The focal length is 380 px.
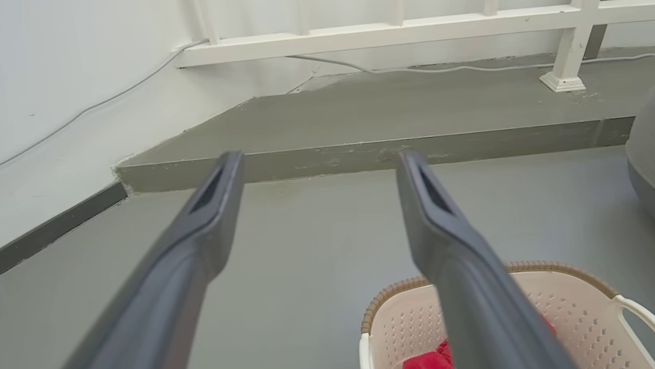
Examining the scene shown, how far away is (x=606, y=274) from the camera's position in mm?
587

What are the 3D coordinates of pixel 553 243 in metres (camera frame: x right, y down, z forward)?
(0.359, 0.093, 0.634)

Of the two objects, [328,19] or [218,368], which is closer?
[218,368]

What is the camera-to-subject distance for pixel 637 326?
0.523m

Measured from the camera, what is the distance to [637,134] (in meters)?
0.590

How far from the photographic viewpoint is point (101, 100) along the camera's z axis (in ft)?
2.151

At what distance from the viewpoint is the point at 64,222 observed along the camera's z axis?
0.704 m

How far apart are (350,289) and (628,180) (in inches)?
22.11

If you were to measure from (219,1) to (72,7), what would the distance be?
0.926 feet

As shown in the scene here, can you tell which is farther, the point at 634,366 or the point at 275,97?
the point at 275,97

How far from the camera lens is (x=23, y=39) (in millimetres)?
525

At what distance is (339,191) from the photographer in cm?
75.5

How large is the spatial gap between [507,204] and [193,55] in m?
0.659

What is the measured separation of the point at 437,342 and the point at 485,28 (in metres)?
0.585

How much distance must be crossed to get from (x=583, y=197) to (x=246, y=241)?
0.604 m

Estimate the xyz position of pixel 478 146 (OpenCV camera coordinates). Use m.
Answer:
(0.300, -0.078, 0.772)

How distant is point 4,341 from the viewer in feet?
1.840

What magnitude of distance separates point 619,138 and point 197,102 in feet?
2.915

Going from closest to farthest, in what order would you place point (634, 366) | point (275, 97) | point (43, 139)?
point (634, 366) → point (43, 139) → point (275, 97)

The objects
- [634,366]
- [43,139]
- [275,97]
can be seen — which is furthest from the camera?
[275,97]

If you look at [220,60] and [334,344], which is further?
[220,60]

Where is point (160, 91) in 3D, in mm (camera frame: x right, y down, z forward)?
(-339, -189, 735)

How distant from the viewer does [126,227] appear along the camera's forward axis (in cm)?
71.9
